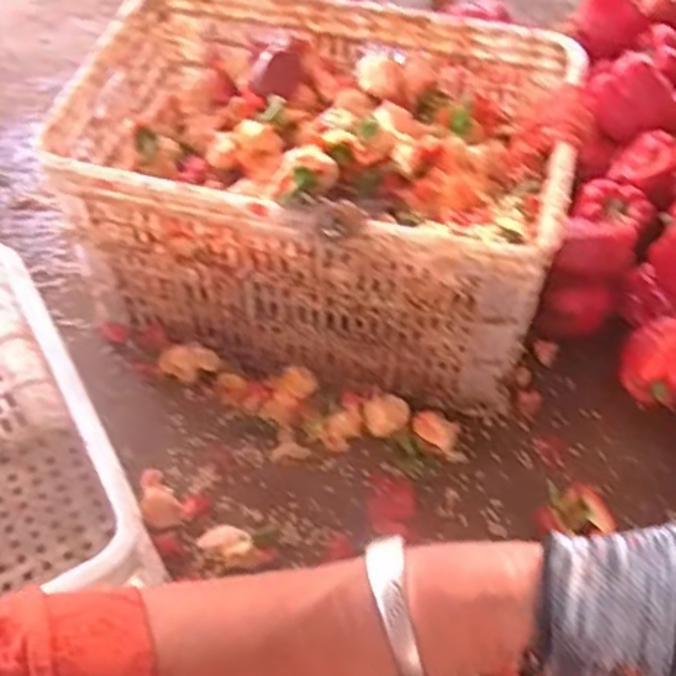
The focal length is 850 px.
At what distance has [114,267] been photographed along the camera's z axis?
973mm

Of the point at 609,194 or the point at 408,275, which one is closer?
the point at 408,275

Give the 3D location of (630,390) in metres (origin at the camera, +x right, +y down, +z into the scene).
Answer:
(0.343, 0.062, 0.987)

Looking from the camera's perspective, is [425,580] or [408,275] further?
[408,275]

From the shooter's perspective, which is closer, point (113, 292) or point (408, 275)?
point (408, 275)

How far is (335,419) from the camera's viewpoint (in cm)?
98.1

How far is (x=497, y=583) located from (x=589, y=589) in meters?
0.031

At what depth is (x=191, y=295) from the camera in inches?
38.43

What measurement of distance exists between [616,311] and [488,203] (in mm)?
237

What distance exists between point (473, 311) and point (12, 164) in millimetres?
796

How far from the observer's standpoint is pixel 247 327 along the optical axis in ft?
3.302

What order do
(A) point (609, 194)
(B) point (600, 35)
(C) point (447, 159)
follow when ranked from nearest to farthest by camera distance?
(C) point (447, 159), (A) point (609, 194), (B) point (600, 35)

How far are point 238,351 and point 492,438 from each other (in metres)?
0.328

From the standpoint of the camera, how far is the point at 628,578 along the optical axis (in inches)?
10.94

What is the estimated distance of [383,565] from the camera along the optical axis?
1.011 feet

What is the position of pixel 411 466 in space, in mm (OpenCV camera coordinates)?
(84, 147, 963)

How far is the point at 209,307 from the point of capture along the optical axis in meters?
0.987

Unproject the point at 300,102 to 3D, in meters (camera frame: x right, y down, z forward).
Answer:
(-0.046, -0.284, 1.035)

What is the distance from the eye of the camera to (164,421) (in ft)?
3.287

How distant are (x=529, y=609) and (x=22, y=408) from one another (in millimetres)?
775

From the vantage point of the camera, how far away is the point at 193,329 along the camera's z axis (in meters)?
1.031

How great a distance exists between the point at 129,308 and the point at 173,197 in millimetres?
233

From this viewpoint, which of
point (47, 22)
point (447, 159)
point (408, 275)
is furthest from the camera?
point (47, 22)
